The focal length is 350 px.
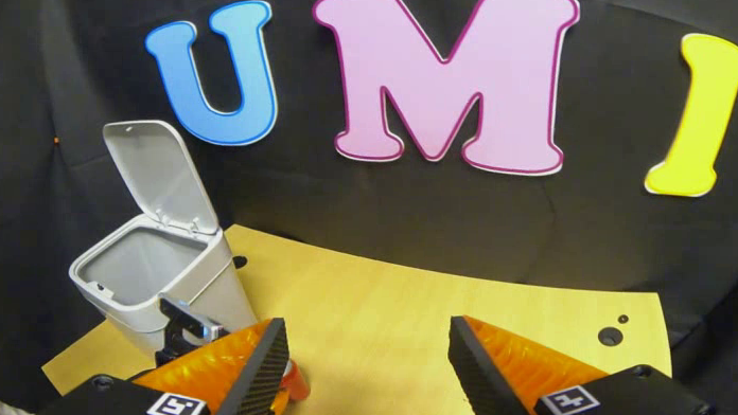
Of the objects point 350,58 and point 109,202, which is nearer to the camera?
point 350,58

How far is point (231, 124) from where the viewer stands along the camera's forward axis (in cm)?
63.4

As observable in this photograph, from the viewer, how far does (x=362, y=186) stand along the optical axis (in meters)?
0.617

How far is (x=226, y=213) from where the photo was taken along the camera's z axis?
2.792ft

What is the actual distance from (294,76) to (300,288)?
483 millimetres

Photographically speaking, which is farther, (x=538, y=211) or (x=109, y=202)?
(x=109, y=202)

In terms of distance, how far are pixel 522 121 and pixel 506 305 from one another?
415 mm

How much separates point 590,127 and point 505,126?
0.126 meters

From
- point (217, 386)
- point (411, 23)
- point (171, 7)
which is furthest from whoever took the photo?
point (171, 7)

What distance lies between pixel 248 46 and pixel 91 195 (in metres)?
0.814

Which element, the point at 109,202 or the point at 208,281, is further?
the point at 109,202

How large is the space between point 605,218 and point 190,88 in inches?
33.44

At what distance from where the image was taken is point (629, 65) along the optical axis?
1.003 ft

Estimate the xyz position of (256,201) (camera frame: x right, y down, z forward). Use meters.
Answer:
(-0.265, -0.012, 0.769)

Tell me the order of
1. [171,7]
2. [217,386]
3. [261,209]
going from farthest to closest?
[261,209], [171,7], [217,386]

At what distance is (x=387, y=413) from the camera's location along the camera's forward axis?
438 millimetres

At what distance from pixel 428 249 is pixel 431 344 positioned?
0.704 ft

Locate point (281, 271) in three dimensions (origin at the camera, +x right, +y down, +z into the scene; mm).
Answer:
(-199, 170, 751)

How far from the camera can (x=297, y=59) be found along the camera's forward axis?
1.628 ft

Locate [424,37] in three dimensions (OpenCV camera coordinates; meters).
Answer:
(0.076, -0.255, 0.396)

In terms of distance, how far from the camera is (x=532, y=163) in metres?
0.454

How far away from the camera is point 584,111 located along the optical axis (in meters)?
0.375

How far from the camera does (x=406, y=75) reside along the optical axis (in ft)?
1.451
